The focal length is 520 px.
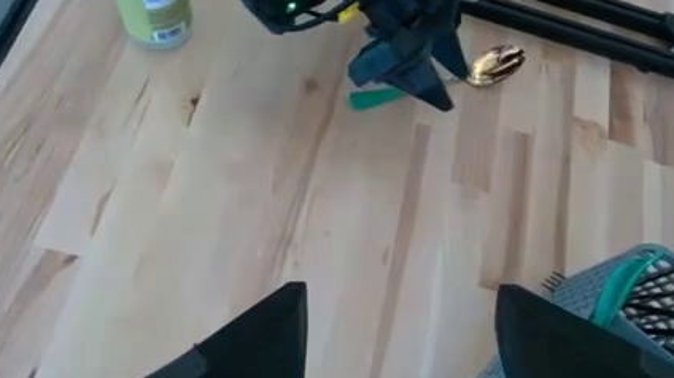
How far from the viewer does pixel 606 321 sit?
13.68 inches

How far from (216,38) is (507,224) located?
1.177 ft

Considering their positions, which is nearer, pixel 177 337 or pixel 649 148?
pixel 177 337

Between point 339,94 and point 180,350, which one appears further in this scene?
point 339,94

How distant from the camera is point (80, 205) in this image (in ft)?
1.53

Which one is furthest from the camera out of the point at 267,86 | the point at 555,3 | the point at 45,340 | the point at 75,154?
the point at 555,3

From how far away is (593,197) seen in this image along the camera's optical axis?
1.794 feet

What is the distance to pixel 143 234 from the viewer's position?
1.526 ft

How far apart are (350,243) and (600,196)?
0.926 feet

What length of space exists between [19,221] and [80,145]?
0.280 ft

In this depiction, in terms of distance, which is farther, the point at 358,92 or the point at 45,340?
the point at 358,92

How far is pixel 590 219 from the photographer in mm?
536

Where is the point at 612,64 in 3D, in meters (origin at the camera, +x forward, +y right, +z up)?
(0.623, 0.336, 0.151)

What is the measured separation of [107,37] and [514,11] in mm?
449

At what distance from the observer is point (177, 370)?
0.218ft

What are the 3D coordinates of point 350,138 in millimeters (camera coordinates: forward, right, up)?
(533, 14, 50)

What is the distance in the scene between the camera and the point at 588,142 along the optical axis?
0.57 m

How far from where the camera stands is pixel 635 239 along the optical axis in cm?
53.4

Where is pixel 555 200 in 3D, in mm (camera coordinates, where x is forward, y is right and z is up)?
(539, 232, -13)

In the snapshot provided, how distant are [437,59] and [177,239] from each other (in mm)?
310

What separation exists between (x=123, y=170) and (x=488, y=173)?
361 mm

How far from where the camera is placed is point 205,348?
0.07 m

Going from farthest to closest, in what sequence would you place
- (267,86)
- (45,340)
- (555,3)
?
(555,3)
(267,86)
(45,340)
